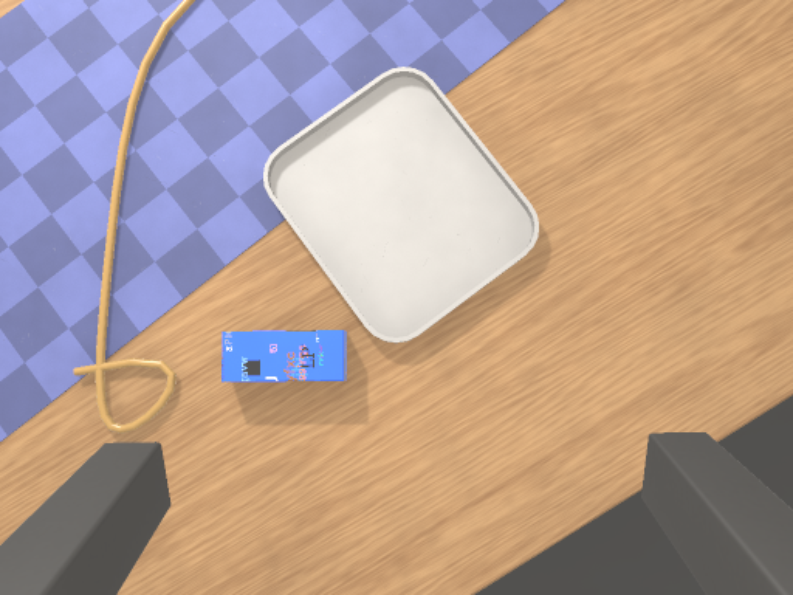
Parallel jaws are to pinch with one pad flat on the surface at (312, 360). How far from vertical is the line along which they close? 0°
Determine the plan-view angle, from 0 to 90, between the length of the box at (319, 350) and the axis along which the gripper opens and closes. 0°
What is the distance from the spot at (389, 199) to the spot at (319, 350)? 12.4 cm
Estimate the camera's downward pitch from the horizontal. 83°
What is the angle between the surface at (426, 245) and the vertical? 90°
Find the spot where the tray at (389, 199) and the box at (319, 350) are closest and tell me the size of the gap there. 1.3 cm
